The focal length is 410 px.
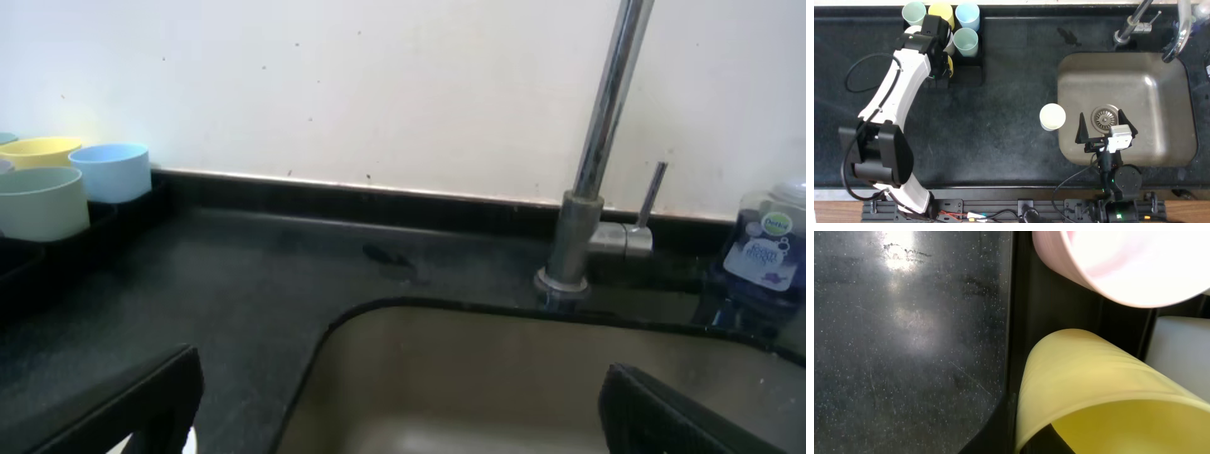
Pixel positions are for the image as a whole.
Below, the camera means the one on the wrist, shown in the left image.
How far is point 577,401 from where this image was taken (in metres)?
0.385

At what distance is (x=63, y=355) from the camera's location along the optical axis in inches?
12.45

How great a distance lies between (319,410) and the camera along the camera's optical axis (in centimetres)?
31.4

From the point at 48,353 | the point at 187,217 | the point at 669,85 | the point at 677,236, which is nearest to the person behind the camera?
the point at 48,353

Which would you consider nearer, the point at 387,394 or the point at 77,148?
the point at 387,394

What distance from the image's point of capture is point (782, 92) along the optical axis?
0.424 m

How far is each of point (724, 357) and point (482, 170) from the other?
29.6 centimetres

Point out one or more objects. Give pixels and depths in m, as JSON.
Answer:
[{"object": "faucet", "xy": [592, 164], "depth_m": 0.366}, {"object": "soap bottle", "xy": [762, 252], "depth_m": 0.401}]

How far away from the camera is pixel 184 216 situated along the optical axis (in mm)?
532

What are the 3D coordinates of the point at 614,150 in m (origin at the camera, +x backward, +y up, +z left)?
(-0.465, 0.091, -0.242)

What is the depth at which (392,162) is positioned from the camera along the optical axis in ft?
1.642

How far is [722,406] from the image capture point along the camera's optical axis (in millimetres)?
377

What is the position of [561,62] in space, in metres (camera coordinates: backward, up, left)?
(-0.434, 0.178, -0.170)

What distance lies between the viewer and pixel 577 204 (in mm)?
374

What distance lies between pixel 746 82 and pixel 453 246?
0.347 metres

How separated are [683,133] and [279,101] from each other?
457 millimetres

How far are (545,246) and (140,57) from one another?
527 millimetres

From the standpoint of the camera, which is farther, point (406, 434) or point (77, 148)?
point (77, 148)
